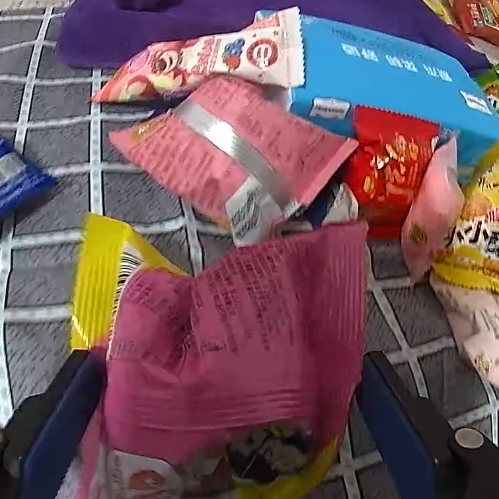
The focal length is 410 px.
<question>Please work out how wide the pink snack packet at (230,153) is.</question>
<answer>7 cm</answer>
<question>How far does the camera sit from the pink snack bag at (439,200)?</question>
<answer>16 cm</answer>
